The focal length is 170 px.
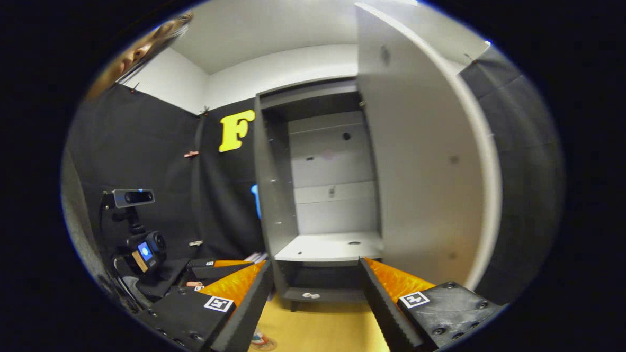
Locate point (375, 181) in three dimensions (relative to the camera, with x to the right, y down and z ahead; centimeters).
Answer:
(26.4, 2.3, 68.7)

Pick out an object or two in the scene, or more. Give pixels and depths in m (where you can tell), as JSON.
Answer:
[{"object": "yellow wooden table", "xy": [316, 329]}, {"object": "tall grey laminate cabinet", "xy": [316, 202], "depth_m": 0.729}, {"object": "round coaster", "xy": [269, 345]}]

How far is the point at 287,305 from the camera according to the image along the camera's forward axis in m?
0.541

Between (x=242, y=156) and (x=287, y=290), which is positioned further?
(x=242, y=156)

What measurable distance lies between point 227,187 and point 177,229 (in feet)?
1.596

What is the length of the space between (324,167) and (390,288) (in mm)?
672

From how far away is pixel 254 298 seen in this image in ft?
0.254

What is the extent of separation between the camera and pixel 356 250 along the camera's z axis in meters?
0.471

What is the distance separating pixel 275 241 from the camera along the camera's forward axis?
0.512 m

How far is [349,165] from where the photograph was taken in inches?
28.21

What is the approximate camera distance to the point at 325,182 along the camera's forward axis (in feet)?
2.396

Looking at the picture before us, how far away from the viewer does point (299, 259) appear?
1.563 feet

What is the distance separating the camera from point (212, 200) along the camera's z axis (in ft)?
3.233

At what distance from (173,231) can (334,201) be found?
99.8 cm

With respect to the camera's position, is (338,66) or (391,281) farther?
(338,66)

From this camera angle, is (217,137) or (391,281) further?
(217,137)

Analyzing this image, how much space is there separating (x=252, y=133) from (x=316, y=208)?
698 mm

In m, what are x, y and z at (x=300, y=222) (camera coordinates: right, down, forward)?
(-0.058, 0.237, 0.735)
